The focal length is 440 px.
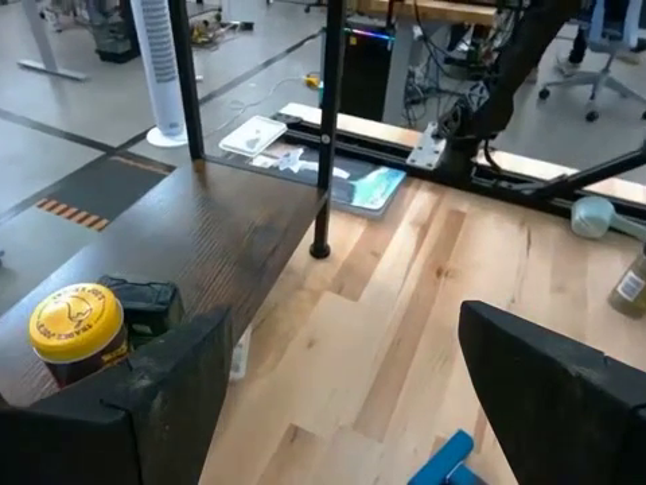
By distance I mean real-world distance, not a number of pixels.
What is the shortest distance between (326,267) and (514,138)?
229.8 cm

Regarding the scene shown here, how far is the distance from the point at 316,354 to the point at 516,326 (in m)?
0.42

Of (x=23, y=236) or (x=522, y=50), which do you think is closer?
(x=522, y=50)

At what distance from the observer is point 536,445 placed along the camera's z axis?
7.8 centimetres

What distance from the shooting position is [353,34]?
7.413ft

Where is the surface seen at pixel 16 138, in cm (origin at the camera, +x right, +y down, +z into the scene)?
(-177.2, -60.4, 242.0)

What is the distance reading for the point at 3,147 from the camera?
233.2cm

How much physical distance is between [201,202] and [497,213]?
482 mm

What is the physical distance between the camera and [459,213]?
2.373 ft

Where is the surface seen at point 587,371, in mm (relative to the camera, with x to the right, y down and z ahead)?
(41, 20, 69)

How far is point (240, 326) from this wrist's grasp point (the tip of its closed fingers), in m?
0.28

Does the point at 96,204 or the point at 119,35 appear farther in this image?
the point at 119,35

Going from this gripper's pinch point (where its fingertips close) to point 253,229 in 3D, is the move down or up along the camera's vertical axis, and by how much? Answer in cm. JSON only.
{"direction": "up", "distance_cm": 3.4}

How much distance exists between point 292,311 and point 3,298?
4.862ft

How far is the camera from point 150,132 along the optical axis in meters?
2.51

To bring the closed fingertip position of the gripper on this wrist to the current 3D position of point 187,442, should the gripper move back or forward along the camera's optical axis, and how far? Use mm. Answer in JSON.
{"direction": "back", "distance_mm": 33}

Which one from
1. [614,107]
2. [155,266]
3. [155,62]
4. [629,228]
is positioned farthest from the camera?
[614,107]

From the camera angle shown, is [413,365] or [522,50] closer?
[413,365]

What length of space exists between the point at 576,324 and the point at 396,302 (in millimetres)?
222

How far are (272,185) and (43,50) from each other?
3591mm

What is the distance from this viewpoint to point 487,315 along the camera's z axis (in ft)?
0.31

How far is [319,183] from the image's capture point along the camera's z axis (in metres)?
0.55

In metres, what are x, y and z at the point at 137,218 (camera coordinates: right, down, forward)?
(-0.208, -0.026, 0.480)

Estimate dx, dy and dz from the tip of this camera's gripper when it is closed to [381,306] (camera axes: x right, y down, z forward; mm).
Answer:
(68, 61, 444)

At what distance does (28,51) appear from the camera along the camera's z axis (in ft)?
11.50

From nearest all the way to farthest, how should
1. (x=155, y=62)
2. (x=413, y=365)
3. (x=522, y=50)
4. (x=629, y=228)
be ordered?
(x=413, y=365), (x=522, y=50), (x=629, y=228), (x=155, y=62)

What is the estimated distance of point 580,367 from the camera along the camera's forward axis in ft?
0.23
